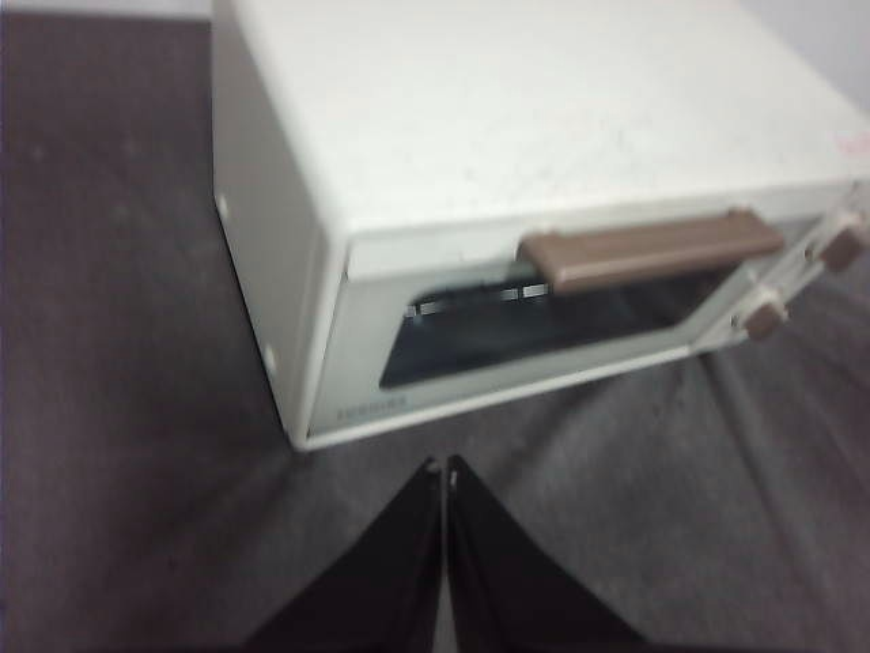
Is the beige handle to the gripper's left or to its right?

Right

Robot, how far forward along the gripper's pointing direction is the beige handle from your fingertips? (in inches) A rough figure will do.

6 inches

